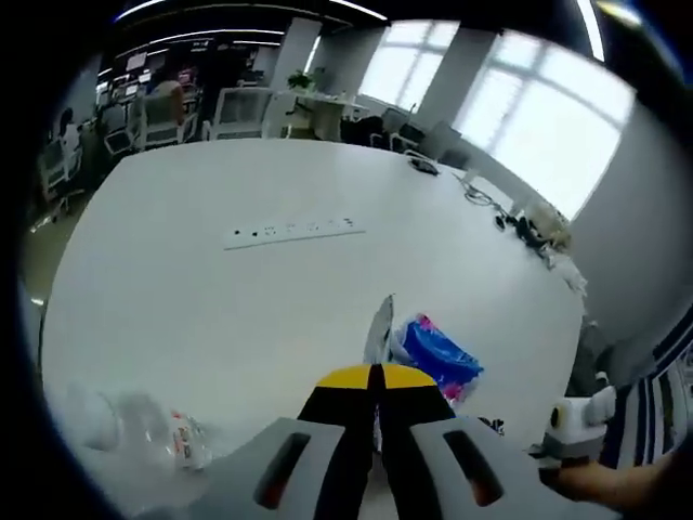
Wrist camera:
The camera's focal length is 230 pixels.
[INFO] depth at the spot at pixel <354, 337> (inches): 11.8
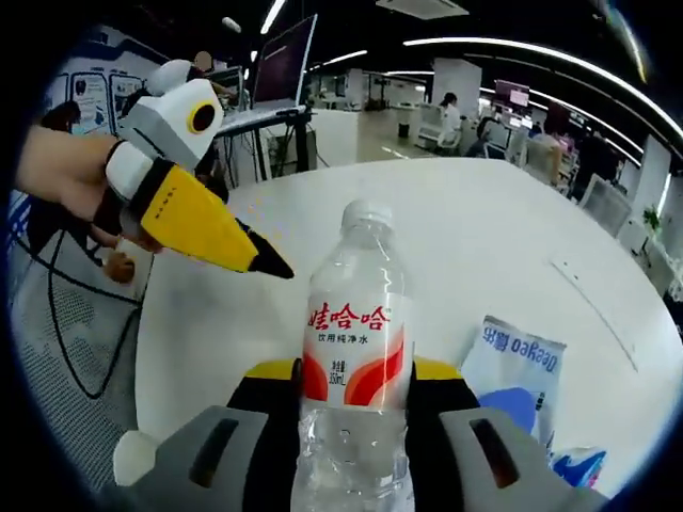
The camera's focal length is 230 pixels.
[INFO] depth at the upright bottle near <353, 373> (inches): 3.0
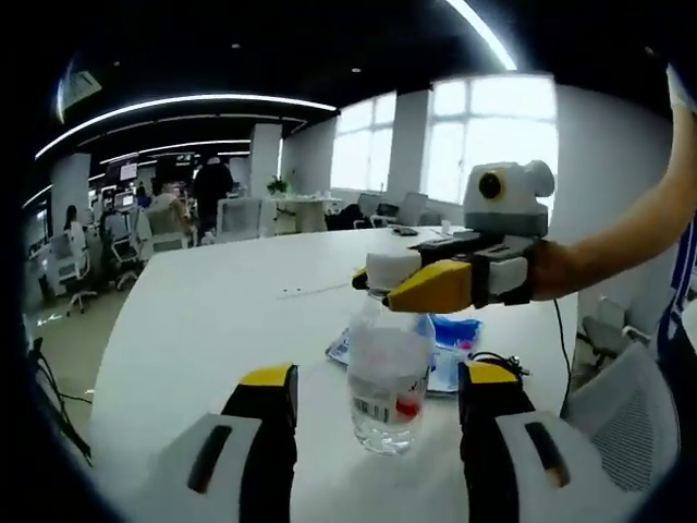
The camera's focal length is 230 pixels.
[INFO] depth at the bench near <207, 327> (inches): 14.1
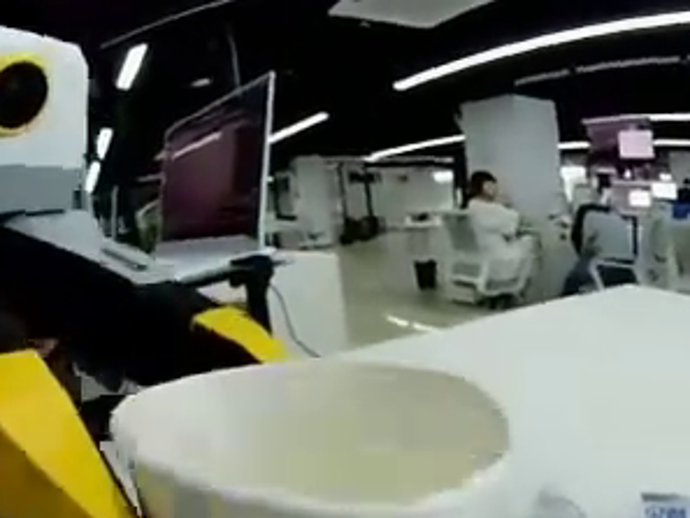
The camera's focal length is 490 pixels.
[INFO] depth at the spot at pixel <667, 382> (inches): 17.7
